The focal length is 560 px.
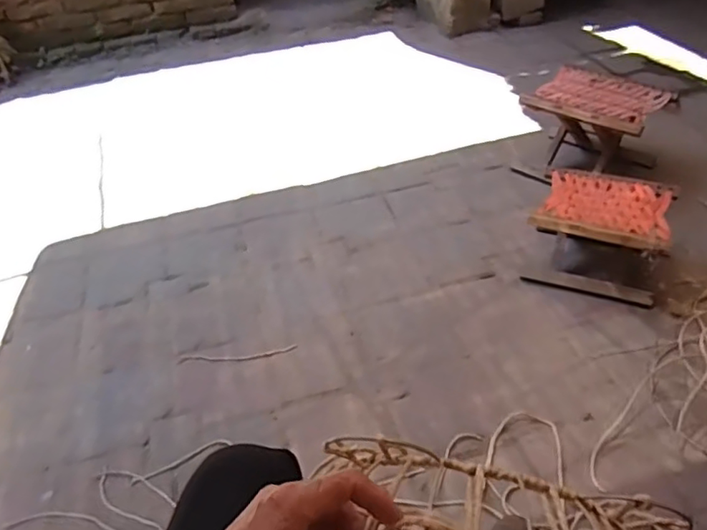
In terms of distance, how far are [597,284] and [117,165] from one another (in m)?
1.536

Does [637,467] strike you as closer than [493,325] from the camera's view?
Yes

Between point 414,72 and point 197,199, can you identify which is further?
point 414,72

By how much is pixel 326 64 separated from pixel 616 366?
1.850m

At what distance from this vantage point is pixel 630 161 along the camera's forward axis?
5.452 ft

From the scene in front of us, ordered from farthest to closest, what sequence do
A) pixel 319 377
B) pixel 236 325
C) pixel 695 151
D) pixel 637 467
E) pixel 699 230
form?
pixel 695 151 → pixel 699 230 → pixel 236 325 → pixel 319 377 → pixel 637 467

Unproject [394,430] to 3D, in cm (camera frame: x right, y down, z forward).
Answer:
(7.6, 30.9, 105.1)

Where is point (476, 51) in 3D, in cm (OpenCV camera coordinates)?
(52.9, -91.9, 242.9)

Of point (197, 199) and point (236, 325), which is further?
point (197, 199)

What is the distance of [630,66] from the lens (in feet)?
7.439

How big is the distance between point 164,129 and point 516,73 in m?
1.391

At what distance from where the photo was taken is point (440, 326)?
3.990 feet

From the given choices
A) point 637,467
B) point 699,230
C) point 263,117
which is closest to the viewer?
point 637,467

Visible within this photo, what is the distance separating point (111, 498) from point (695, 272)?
1354mm

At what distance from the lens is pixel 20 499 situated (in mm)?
993

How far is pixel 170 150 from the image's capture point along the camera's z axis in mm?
2056

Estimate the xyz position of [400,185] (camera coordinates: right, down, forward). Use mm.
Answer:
(142, -243, 1721)

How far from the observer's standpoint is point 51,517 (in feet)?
3.149

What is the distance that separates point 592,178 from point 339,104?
1.206 metres

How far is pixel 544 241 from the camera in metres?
1.412

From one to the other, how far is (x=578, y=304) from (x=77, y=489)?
42.55 inches

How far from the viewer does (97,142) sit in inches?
79.97

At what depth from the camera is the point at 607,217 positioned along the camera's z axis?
122.0cm
